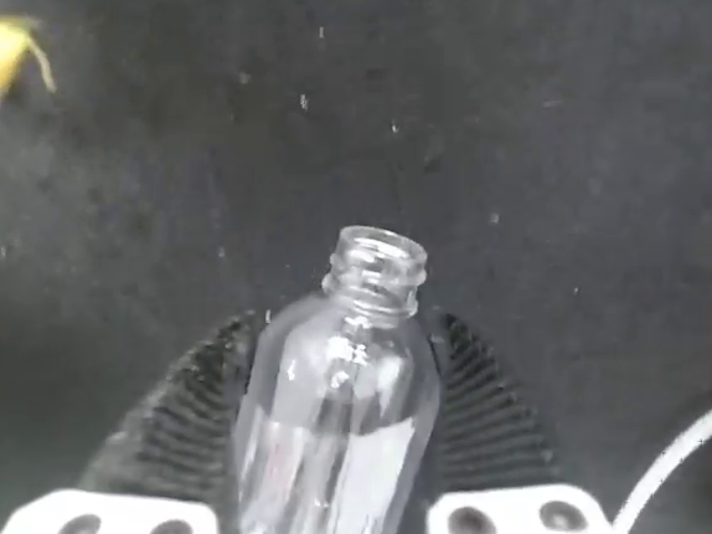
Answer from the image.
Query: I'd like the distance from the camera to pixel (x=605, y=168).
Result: 12.1cm.
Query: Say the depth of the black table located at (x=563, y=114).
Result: 11.7cm.
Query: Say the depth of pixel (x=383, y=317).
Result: 11.0cm.
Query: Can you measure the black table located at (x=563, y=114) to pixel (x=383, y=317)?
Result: 5.6cm.
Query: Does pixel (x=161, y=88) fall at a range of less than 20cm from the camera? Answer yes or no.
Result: Yes.
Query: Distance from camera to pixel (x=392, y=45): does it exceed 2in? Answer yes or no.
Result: Yes.
